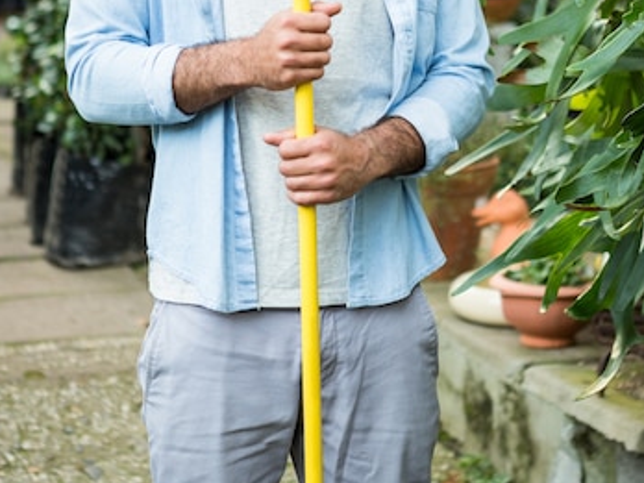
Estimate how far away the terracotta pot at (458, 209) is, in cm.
440.2
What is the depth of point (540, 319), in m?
3.586
